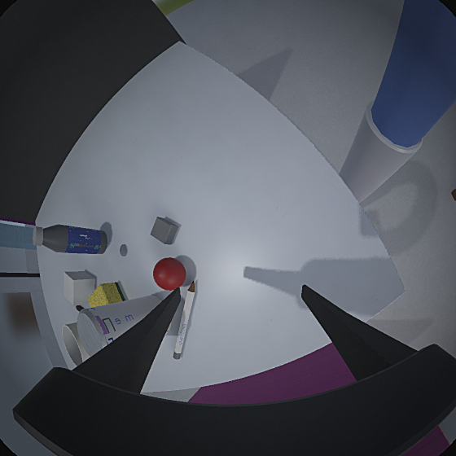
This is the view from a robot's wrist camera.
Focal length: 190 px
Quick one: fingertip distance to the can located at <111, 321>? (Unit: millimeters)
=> 143 millimeters.
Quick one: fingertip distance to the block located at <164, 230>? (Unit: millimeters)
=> 150 millimeters.
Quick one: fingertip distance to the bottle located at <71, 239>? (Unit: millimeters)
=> 290 millimeters.
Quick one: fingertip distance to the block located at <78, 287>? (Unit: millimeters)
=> 341 millimeters.
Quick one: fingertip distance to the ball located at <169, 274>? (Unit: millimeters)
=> 105 millimeters.
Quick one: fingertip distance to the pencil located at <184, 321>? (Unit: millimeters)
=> 132 millimeters.
